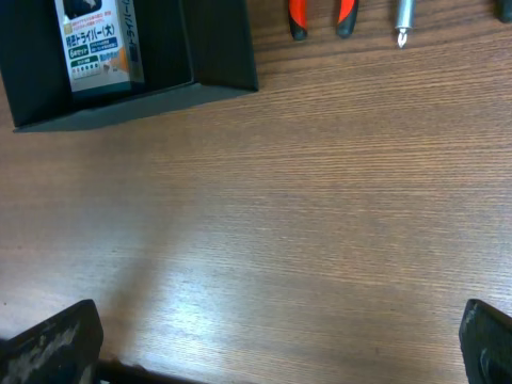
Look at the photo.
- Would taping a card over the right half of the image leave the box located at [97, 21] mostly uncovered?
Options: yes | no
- yes
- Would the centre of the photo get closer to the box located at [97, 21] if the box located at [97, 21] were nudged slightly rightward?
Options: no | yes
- yes
